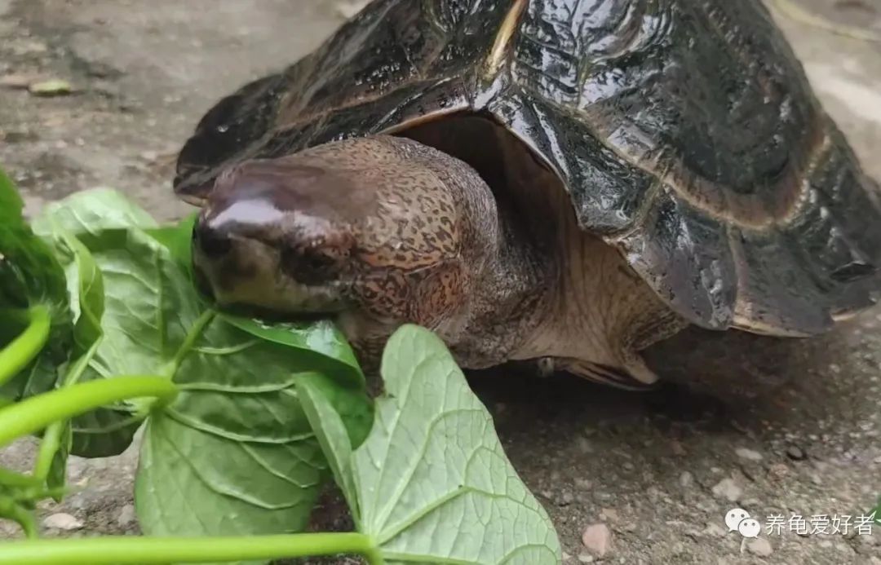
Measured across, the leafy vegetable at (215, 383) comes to 2.6 inches.
